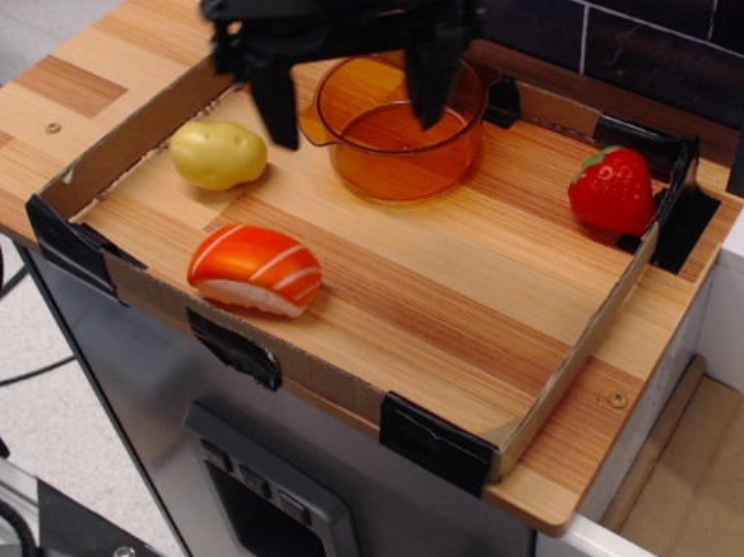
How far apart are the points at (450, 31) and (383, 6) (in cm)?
2.8
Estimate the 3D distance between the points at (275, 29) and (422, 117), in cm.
6.9
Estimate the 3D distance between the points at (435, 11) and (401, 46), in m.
0.020
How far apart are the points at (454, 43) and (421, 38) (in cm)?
1.3
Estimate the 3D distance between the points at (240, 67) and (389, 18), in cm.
5.8
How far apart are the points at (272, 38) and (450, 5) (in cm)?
6.6
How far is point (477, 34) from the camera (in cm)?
35.6
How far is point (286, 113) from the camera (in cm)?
34.7
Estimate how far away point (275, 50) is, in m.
0.331
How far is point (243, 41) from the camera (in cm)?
32.7
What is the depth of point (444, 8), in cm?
34.1
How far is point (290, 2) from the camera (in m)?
0.321
